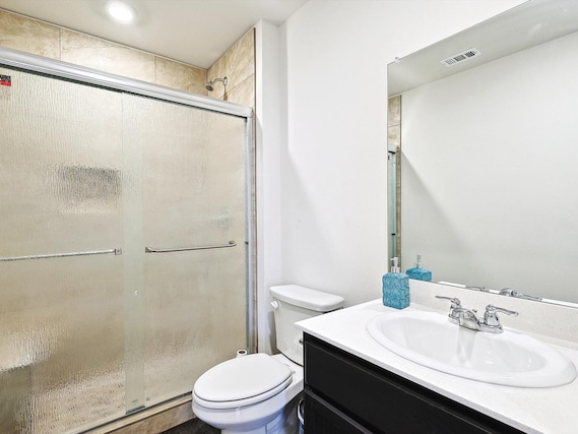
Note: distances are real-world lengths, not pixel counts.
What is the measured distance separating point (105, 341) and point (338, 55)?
1.93 m

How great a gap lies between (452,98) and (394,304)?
0.87 m

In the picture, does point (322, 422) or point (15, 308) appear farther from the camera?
point (15, 308)

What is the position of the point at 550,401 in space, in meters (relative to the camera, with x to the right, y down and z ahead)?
(0.54, 0.39, 0.63)

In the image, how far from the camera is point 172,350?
63.7 inches

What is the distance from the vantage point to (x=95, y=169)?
4.55 ft

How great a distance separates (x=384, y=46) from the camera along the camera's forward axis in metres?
1.37

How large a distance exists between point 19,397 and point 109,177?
1051mm

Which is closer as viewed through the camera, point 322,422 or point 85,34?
point 322,422

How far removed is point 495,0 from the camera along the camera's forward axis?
3.40 ft

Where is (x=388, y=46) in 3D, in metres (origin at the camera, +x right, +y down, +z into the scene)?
(0.45, -0.79, 1.35)

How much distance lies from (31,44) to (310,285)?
2.38m

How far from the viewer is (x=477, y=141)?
1.12 meters

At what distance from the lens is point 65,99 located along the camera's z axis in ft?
4.28

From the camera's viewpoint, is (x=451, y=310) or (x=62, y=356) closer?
(x=451, y=310)

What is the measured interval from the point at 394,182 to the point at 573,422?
3.10ft

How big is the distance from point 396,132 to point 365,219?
43 cm

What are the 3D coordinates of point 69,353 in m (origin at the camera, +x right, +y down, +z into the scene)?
(-1.05, 0.65, 1.32)

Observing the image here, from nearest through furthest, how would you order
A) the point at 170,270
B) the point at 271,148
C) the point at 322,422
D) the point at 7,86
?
the point at 322,422, the point at 7,86, the point at 170,270, the point at 271,148

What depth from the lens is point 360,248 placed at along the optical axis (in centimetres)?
148

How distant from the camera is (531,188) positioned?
1.00 m

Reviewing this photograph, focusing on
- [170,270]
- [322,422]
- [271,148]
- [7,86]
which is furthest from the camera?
[271,148]

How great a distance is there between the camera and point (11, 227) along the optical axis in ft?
3.90
